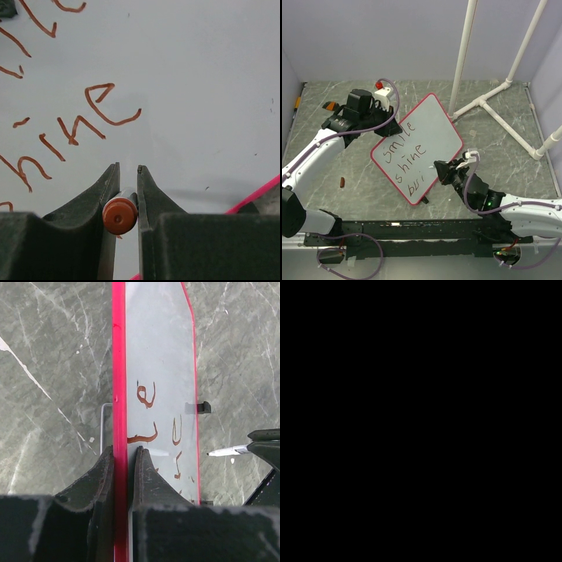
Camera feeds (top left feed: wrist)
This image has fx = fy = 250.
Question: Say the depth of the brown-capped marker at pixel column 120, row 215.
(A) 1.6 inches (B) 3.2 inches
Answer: (B)

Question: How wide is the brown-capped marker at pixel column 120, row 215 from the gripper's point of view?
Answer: 0.5 inches.

